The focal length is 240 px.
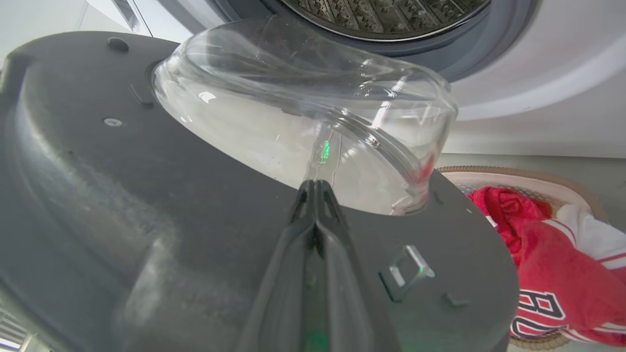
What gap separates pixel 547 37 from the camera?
19.7cm

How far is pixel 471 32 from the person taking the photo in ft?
0.819

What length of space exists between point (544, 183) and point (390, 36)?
32.6 centimetres

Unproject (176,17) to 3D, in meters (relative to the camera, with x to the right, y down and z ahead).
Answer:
(-0.190, -0.222, 0.334)

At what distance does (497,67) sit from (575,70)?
66mm

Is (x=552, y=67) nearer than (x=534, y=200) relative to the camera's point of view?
Yes

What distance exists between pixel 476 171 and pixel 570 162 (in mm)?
144

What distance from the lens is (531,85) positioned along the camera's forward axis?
0.260 m

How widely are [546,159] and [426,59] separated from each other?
0.290 meters

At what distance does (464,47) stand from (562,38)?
0.086 meters

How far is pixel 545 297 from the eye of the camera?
255 mm

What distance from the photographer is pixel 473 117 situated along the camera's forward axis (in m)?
0.354

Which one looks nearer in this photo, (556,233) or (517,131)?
(556,233)

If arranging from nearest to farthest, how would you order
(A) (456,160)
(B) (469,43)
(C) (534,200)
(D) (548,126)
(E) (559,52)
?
1. (E) (559,52)
2. (B) (469,43)
3. (D) (548,126)
4. (C) (534,200)
5. (A) (456,160)

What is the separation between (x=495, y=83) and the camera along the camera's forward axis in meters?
0.284

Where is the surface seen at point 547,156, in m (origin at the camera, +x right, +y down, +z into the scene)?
(0.407, -0.032, 0.399)

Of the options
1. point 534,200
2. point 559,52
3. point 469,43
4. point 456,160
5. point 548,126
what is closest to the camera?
point 559,52

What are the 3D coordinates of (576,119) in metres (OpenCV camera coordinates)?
(0.316, -0.066, 0.270)

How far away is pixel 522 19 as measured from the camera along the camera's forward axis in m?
0.190

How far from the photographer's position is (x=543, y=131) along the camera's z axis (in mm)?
327

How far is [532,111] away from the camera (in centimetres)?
28.4

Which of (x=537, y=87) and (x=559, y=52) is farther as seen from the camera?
(x=537, y=87)
